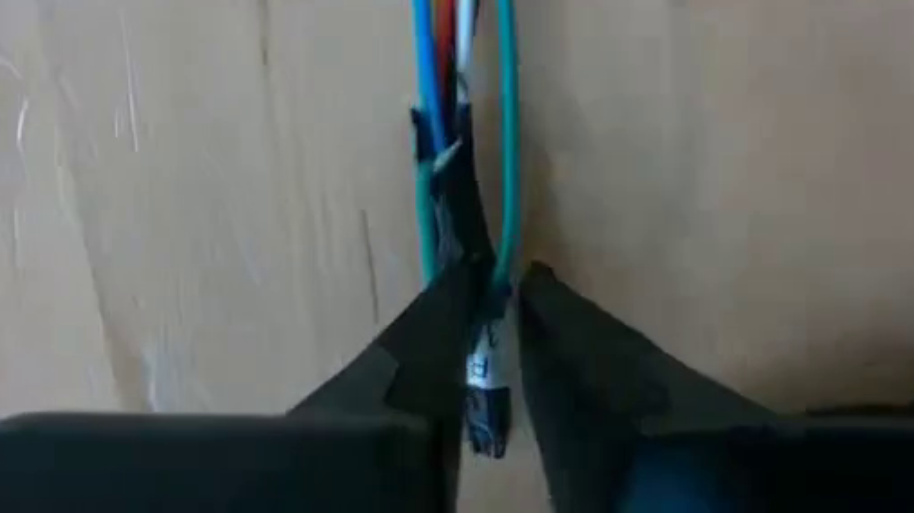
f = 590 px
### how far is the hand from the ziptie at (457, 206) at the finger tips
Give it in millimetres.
18 mm

